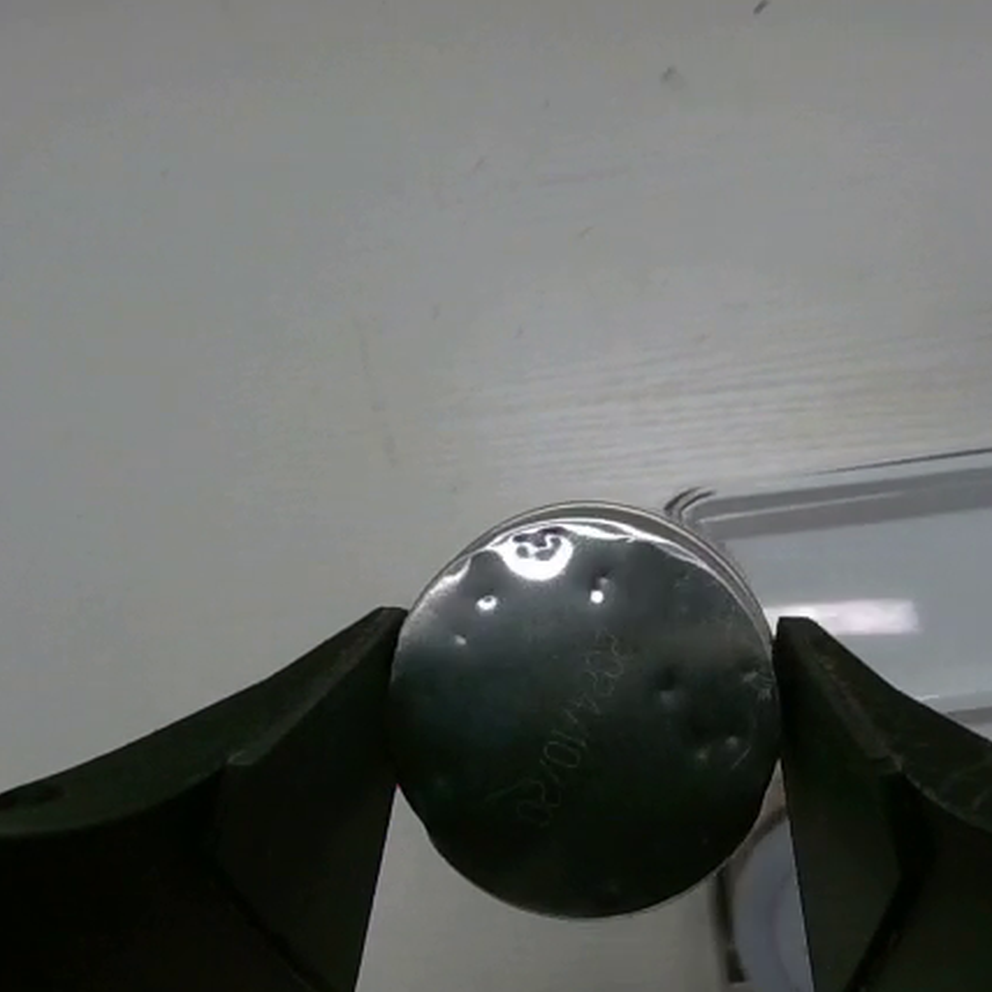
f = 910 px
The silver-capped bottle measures 54 millimeters across.
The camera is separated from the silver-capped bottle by 123 millimeters.
